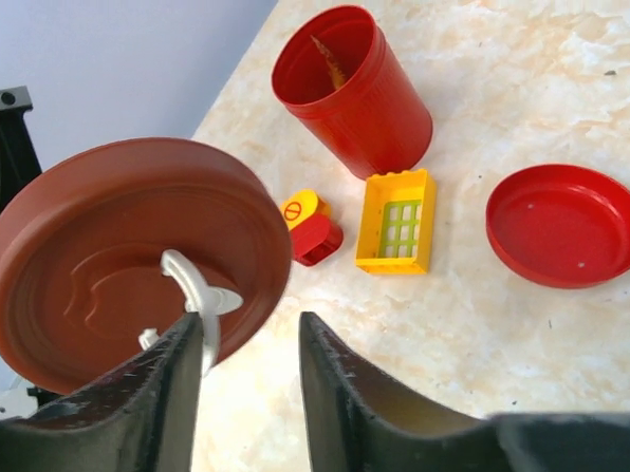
If some code reports x(the yellow block at (x=304, y=203)) < x(the lid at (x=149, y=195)) for this photo, which way across the image, left or right, does its x-axis run? -> left
If the lid and the yellow block at (x=304, y=203) got mixed up and traded places, where would the yellow block at (x=304, y=203) sit relative to the lid afterward, left or right? -> left
A time-of-flight sensor at the camera times light round trips. Which gives the shorter round trip: the lid or the yellow block at (x=304, y=203)? -> the lid
